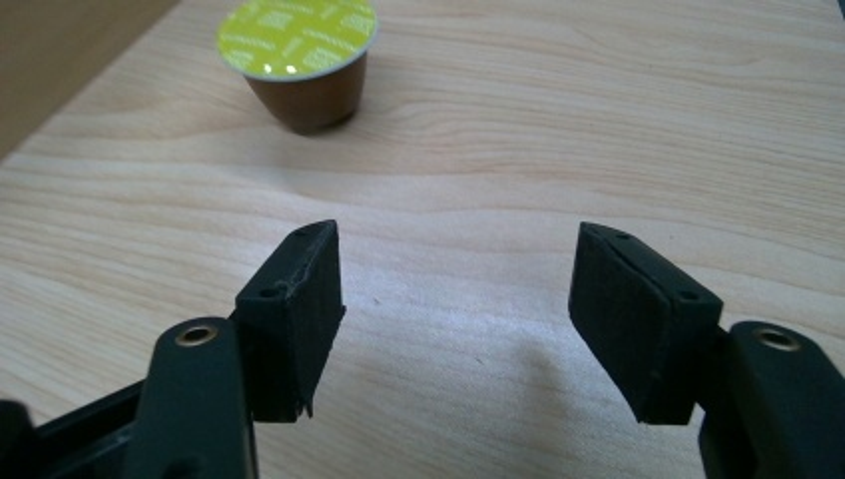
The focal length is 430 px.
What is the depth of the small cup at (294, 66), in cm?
13.6
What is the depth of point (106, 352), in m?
0.12
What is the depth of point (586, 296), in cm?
8.7
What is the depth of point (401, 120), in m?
0.17
